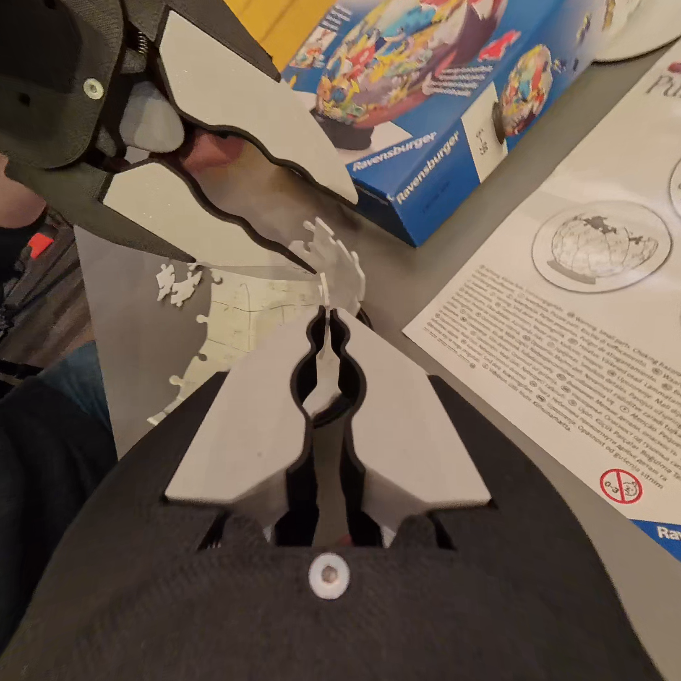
Q1. Depth reading at point (361,275)?
a: 78.6 cm
b: 36.5 cm
c: 16.9 cm
A1. c

Q2. Check whether the distance from the camera to point (189,106) exceeds 17 cm.
a: Yes
b: No
A2. b

Q3. I want to know how far point (25,590) is from the camera.
a: 19.7 cm
b: 33.1 cm
A3. a

Q4. Checking: how far is point (482,455) from my camera right now?
a: 2.6 cm
b: 4.4 cm
c: 7.3 cm
d: 12.3 cm
A4. c

Q5. What's the camera depth reading for point (590,150)?
a: 30.3 cm
b: 18.1 cm
A5. b

